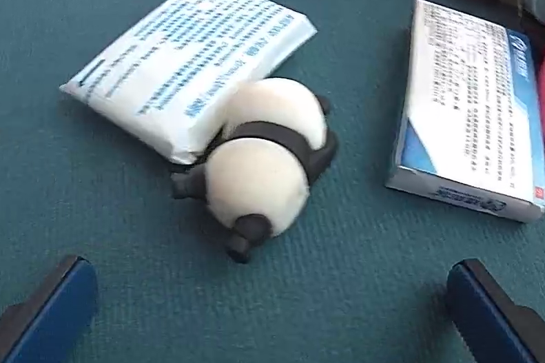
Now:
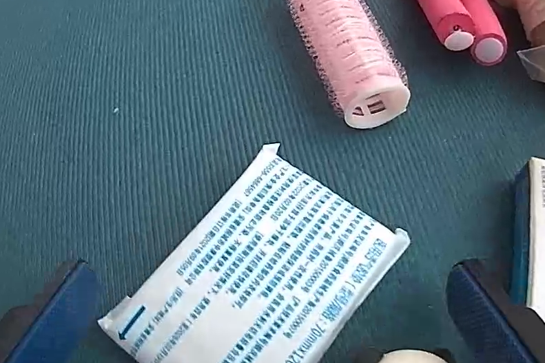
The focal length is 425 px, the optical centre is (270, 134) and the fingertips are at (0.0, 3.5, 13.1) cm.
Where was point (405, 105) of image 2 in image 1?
out of view
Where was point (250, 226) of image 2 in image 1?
[193, 6]
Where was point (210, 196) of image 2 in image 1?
out of view
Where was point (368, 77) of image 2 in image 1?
out of view
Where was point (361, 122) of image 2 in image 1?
out of view
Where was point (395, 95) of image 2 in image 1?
out of view
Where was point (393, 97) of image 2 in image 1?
out of view
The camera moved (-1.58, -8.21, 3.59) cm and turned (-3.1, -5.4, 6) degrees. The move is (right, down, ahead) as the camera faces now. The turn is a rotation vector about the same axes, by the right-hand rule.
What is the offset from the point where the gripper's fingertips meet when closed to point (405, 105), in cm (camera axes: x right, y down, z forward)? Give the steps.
Same point in image 1: out of view, so can't triangulate
Estimated depth ≈ 14.5 cm
Right of the camera ≈ 4.8 cm
Down from the camera ≈ -1.1 cm
Offset = (right, down, depth) - fingertips = (4.8, -1.1, 14.5) - (0.0, 3.5, 13.1) = (4.8, -4.6, 1.4) cm
Would closing now pinch that exact spot? no
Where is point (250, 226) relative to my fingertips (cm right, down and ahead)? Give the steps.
Same point in image 1: (193, 6)
Lens distortion: small
With the camera's turn undone = (193, 6) rotated by (3.1, 5.4, -6) degrees = (219, -11)
Parallax in y = -11 - 226 = -237 px
Pixels from centre = -11 - 134 = -145 px
Depth = (focal length × move down - pixels from centre × move ahead) / parallax = (425 × (-8.21) - (-145) × 3.59) / (-237) = (-3489.25 - (-520.55)) / (-237) = -2968.7 / (-237) = 12.5 cm
Right of the camera = (x - centre x) × depth / focal length = (250 - 270) × 12.5 / 425 = -0.6 cm
Down from the camera = (y - centre y) × depth / focal length = (226 - 134) × 12.5 / 425 = 2.7 cm
Offset = (right, down, depth) - fingertips = (-0.6, 2.7, 12.5) - (0.0, 3.5, 13.1) = (-0.6, -0.8, -0.6) cm
Would closing now pinch that exact spot? yes
